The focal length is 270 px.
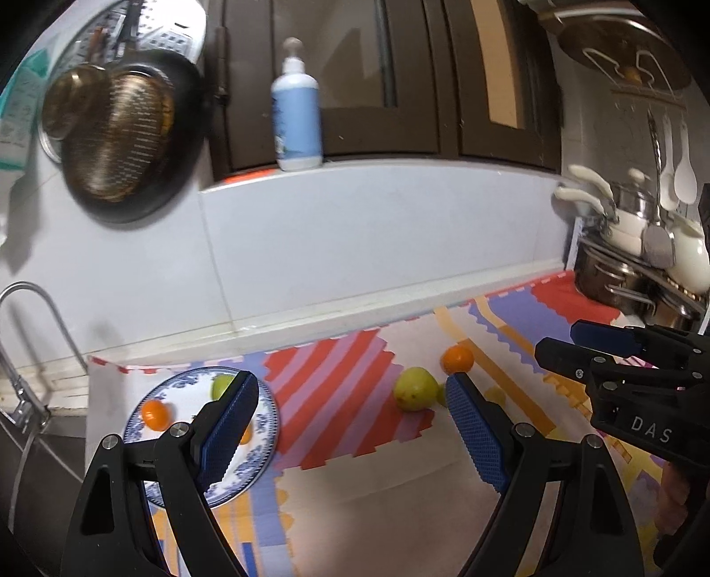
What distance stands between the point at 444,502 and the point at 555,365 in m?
0.164

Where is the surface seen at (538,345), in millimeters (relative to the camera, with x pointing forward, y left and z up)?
(131, -108, -26)

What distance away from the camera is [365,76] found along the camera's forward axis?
321 millimetres

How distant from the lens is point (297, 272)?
0.362 m

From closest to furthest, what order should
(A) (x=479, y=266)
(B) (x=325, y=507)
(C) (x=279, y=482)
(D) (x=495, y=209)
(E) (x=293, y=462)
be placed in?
(B) (x=325, y=507) → (C) (x=279, y=482) → (E) (x=293, y=462) → (D) (x=495, y=209) → (A) (x=479, y=266)

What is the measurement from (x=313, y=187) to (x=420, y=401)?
0.907 feet

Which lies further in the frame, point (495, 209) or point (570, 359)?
point (495, 209)

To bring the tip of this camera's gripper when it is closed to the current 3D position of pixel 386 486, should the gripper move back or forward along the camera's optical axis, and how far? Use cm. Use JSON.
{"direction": "forward", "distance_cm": 7.9}

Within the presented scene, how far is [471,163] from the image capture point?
15.49 inches

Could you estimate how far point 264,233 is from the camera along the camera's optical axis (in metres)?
0.323

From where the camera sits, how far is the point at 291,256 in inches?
13.73

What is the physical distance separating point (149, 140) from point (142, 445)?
11.47 inches

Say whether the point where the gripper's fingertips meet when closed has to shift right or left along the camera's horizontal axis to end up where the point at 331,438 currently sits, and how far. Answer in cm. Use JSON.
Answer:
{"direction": "left", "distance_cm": 2.2}

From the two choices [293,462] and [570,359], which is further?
[293,462]

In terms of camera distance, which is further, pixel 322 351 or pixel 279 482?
pixel 322 351

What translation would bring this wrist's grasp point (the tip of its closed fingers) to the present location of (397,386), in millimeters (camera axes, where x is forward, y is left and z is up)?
(147, -49, -55)

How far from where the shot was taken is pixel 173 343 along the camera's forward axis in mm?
346

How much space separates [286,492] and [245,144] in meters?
0.426

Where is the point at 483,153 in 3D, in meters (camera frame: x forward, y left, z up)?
(0.416, -0.247, 0.278)

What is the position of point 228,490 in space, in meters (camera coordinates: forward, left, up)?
(0.194, 0.117, -0.179)

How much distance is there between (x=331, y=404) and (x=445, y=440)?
0.136 m

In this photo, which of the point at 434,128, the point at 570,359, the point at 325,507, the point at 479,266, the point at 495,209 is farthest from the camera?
the point at 479,266

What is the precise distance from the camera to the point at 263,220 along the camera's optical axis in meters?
0.315

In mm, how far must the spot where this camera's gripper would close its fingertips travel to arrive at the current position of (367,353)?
254

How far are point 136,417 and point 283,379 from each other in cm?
22.3

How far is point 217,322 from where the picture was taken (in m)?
0.359

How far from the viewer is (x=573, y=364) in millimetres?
101
